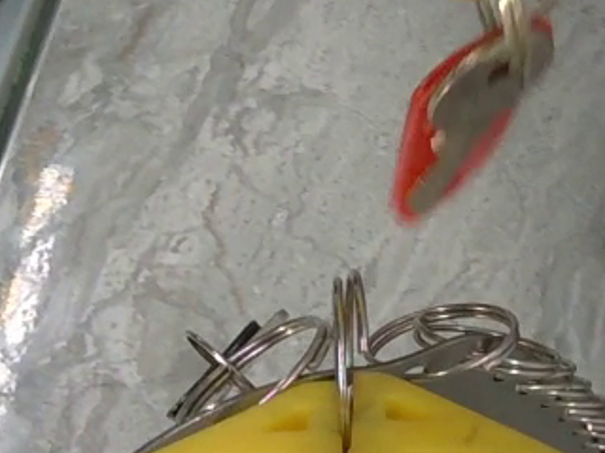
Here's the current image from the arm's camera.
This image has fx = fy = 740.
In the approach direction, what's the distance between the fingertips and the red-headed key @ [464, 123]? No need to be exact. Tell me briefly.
2 cm.
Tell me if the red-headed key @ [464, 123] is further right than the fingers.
yes
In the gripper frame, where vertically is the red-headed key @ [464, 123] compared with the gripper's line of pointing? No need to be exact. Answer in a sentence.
Shift 3 cm up to line up.
